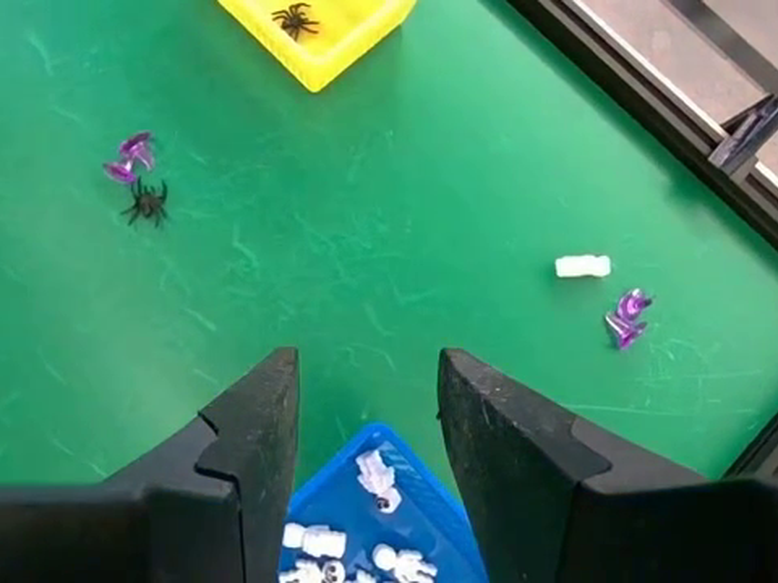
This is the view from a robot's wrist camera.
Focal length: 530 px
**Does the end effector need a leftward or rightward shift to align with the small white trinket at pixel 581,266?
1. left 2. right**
2.

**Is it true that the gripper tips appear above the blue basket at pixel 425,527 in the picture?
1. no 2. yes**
2.

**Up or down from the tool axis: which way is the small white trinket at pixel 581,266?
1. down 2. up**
1.

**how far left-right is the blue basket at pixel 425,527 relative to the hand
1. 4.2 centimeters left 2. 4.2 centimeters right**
2.

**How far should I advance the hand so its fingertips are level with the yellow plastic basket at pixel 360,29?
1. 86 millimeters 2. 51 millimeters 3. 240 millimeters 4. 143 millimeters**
3.

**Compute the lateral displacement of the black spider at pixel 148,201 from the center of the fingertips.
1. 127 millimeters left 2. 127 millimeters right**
1.

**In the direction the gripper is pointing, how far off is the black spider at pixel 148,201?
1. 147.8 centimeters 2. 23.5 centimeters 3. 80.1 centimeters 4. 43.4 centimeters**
2.

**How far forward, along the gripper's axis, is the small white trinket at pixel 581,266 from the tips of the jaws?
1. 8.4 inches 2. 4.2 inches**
1.

